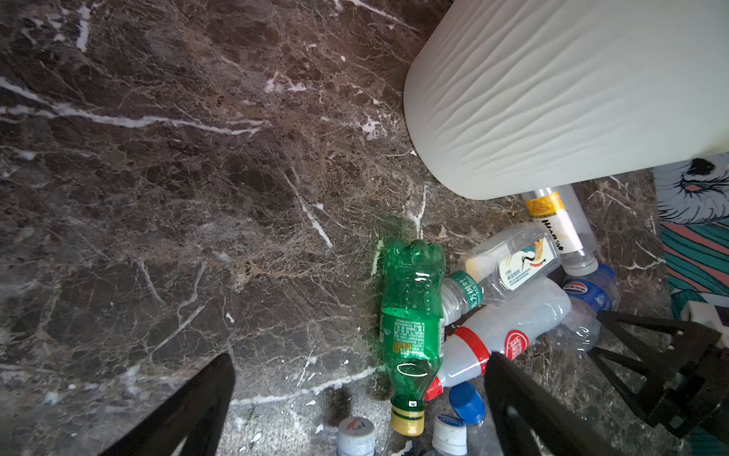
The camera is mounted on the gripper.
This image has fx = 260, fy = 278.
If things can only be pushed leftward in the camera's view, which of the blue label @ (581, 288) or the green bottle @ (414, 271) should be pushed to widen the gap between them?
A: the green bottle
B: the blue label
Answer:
A
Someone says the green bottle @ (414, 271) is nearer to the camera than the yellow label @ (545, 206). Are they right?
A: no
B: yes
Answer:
B
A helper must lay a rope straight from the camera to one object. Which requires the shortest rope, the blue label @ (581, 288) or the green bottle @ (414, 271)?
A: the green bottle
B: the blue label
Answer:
A
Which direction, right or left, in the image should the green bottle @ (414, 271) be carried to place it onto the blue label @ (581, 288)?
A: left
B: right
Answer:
B
